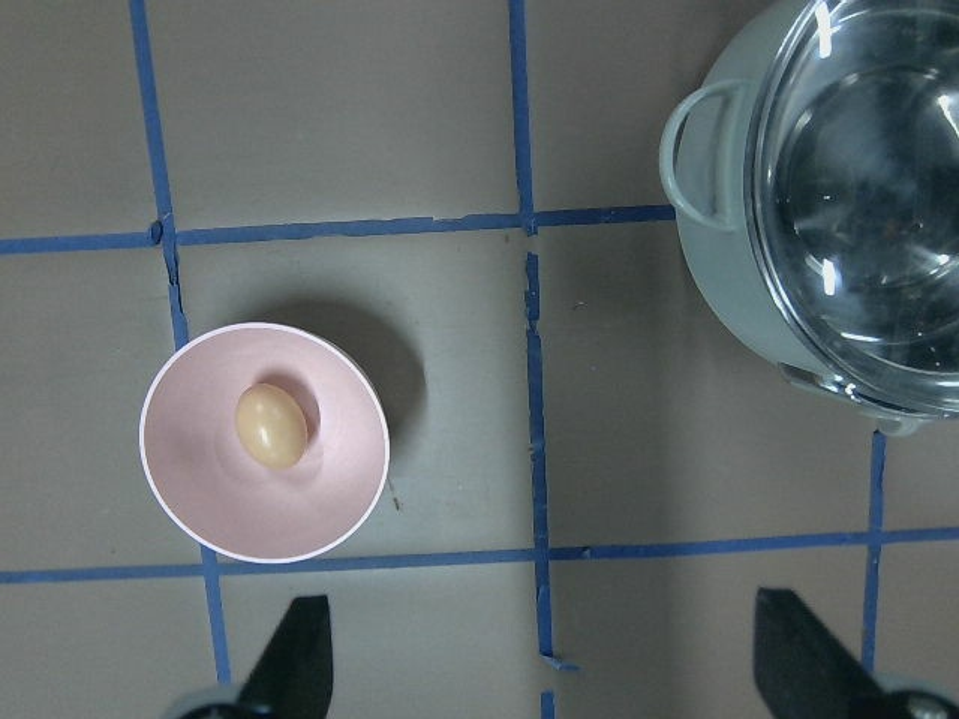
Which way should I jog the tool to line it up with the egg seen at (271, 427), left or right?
left

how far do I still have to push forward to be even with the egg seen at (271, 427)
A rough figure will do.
284mm

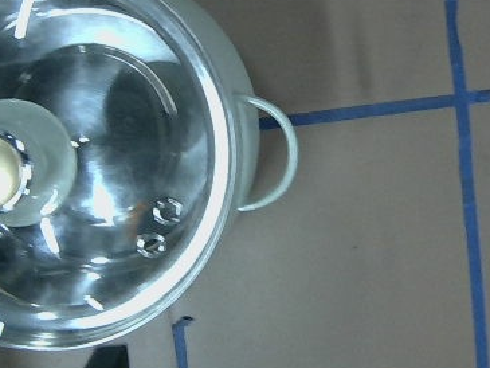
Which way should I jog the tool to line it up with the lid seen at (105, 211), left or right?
left

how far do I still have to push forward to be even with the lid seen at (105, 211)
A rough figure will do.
307mm

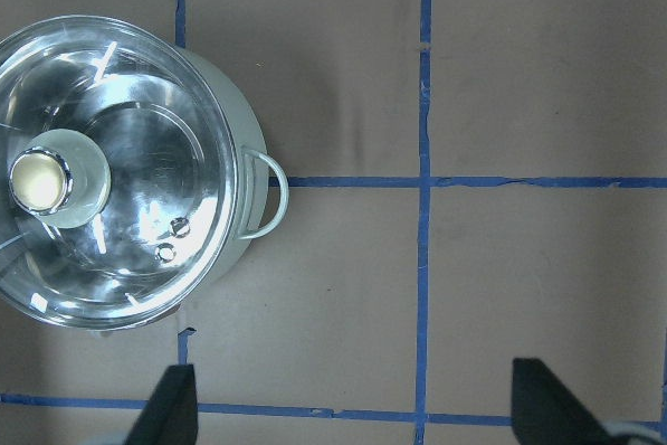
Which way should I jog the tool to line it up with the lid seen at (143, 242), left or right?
left

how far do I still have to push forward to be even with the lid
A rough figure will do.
332mm

